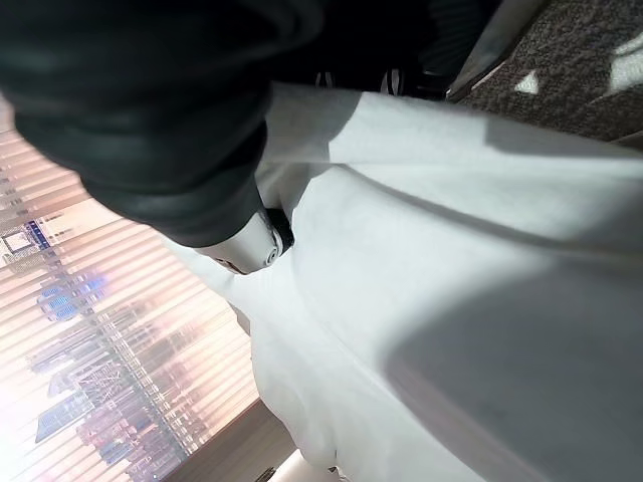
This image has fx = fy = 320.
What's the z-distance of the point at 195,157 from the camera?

The camera is 2.6in from the point at 195,157.

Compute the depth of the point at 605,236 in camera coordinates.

The point at 605,236 sits about 3.5in away.

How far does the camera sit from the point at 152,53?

1.9in from the camera.

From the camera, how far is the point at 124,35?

Its depth is about 1.7in.

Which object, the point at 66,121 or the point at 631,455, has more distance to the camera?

The point at 631,455 is the more distant one.

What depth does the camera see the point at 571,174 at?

Depth: 3.3in.

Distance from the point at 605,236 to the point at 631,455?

~2.4in

